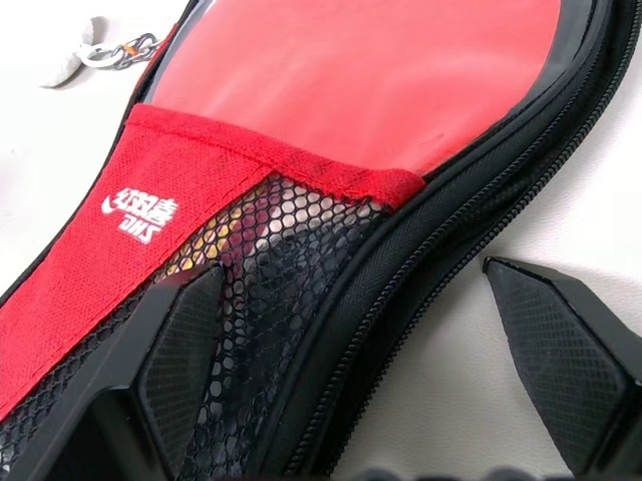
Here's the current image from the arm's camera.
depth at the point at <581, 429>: 6.7 cm
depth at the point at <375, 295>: 8.6 cm
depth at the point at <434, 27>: 12.1 cm
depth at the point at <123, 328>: 6.7 cm
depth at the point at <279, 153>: 11.3 cm
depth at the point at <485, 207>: 9.3 cm
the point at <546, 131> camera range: 9.5 cm
